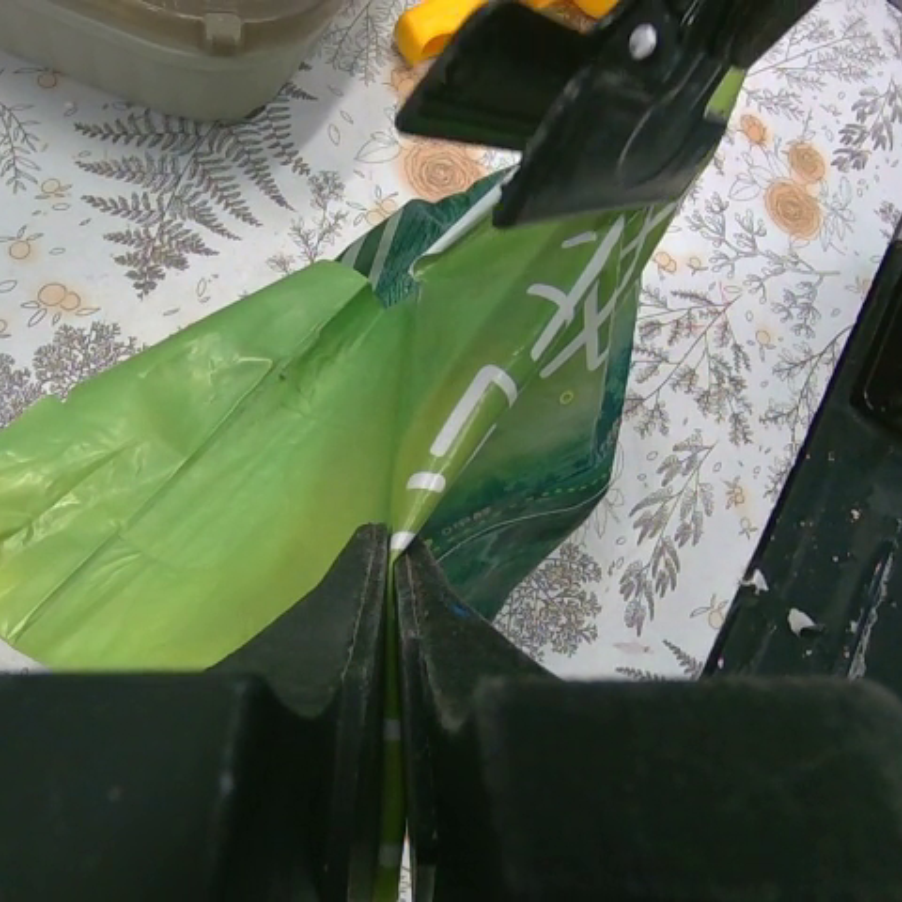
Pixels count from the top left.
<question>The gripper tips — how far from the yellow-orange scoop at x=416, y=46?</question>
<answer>12.6 inches</answer>
